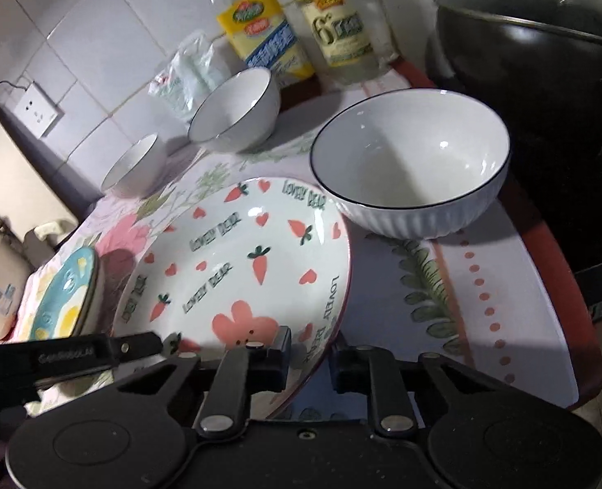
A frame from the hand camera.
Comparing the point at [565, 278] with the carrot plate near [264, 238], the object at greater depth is the carrot plate near [264, 238].
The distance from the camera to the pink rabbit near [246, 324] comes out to 191 millimetres.
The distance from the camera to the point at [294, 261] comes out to 205 millimetres.
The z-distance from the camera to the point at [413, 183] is 206 millimetres.
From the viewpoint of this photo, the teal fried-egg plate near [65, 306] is 325 millimetres away.
